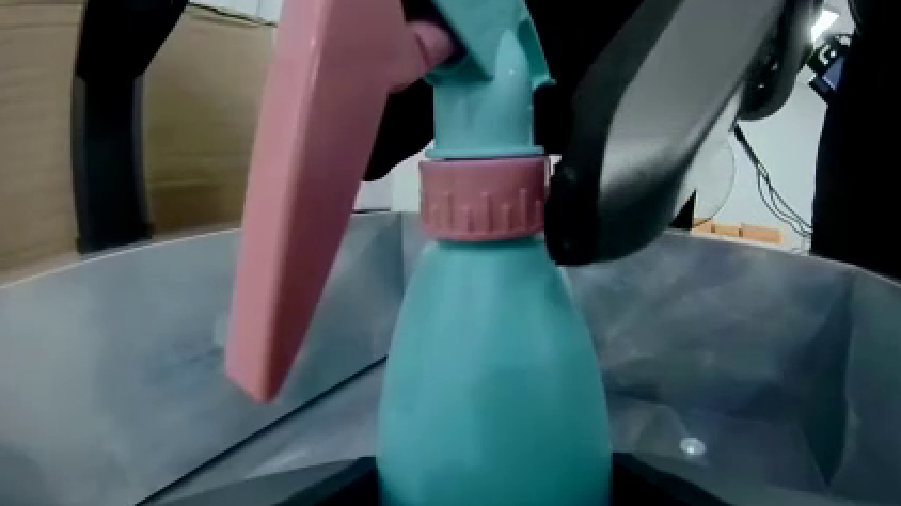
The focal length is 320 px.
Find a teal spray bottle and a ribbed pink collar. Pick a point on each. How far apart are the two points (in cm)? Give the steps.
Teal spray bottle: at (494, 440), depth ≈ 5.8 cm
Ribbed pink collar: at (485, 197), depth ≈ 5.6 cm
Offset in the image plane ≈ 4.5 cm
Depth offset = 5.8 - 5.6 = 0.2 cm
Straight-line distance = √(offset in the image plane² + depth offset²) = √(4.5² + 0.2²) = 4.5 cm
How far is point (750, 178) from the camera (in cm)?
285.9
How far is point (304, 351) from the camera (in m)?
0.206
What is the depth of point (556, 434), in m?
0.060
